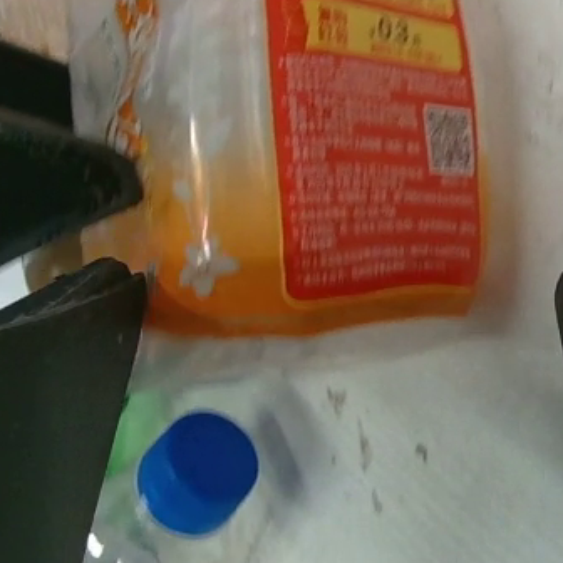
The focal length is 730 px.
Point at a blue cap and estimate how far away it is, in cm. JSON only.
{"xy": [195, 481], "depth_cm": 19.3}
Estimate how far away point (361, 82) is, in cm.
13.7
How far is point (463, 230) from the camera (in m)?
0.143
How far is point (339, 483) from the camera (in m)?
0.205
